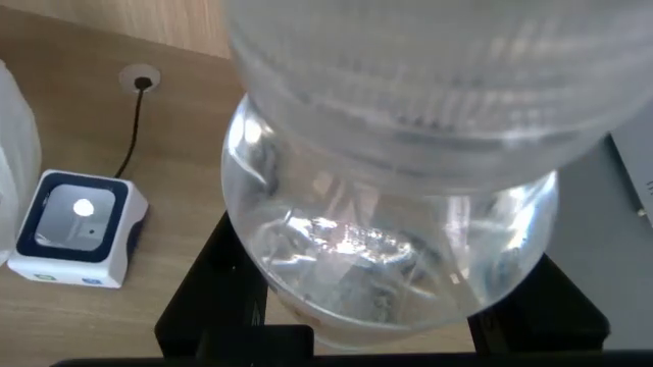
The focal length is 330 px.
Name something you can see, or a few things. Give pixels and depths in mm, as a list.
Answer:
- scanner [76, 224]: 348 mm

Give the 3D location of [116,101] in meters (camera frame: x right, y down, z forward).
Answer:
(-0.313, -0.120, 0.491)

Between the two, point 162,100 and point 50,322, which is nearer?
point 50,322

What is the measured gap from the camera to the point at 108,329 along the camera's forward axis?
36.4 centimetres

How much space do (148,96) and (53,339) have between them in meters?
0.338

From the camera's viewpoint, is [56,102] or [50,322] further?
[56,102]

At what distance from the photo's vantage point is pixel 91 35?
53.2 centimetres

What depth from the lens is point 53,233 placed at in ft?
1.115

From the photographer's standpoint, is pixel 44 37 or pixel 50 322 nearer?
pixel 50 322

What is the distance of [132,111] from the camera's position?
0.489 metres

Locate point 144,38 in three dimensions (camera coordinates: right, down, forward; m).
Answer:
(-0.298, -0.235, 0.538)

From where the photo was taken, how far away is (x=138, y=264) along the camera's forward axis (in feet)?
1.309

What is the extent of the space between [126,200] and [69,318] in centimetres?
14.1

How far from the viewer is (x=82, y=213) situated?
35.3 cm

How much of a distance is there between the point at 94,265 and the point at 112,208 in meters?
0.062

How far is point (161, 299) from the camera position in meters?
0.390

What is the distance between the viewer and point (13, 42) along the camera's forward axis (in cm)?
49.9

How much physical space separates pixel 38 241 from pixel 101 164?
13.8cm
